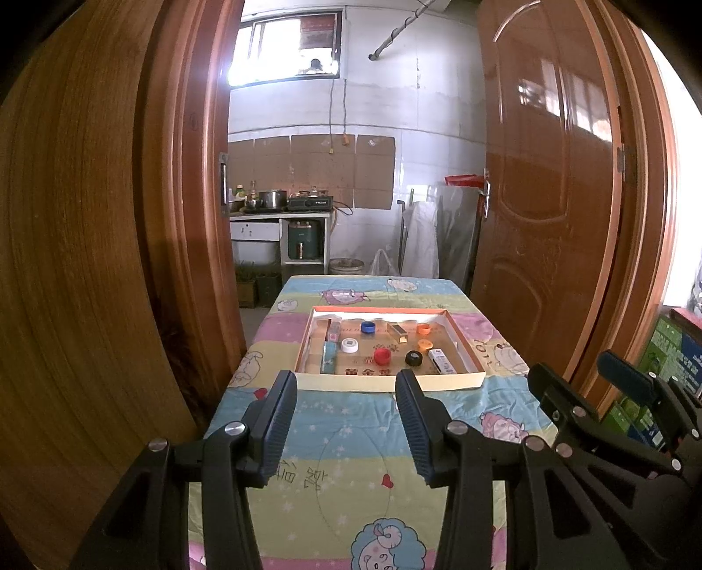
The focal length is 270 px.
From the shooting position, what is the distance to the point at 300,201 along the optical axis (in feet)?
5.64

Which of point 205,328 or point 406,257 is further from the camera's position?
point 406,257

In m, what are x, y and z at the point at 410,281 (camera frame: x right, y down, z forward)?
(0.196, -0.078, 0.834)

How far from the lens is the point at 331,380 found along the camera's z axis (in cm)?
37.9

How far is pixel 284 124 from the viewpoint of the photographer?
1.90 m

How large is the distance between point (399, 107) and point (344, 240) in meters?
1.33

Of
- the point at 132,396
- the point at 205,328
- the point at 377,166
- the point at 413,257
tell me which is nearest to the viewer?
the point at 132,396

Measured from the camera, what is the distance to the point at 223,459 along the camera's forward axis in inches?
2.44

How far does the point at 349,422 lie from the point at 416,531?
175 mm

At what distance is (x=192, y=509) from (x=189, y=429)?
0.12m

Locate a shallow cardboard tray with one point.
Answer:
[390,380]

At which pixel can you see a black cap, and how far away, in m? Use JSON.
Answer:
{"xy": [413, 358], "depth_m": 0.445}

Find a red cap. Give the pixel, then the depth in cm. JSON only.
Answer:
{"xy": [382, 356], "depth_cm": 45.1}

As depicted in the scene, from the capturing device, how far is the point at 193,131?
0.818 ft

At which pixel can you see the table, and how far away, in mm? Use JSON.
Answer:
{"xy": [351, 461], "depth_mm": 281}

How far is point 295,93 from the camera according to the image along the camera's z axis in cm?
177.5

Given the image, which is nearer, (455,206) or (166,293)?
(166,293)

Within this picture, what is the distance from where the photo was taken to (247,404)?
0.35 metres

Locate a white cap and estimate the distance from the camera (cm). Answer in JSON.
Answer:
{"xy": [349, 345], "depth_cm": 47.2}

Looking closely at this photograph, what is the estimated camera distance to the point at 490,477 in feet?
0.18

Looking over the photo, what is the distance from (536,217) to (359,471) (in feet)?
3.00

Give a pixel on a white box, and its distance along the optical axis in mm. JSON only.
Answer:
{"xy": [442, 361], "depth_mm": 438}

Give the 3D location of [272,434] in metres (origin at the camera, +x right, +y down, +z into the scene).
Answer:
(-0.025, 0.043, 0.081)
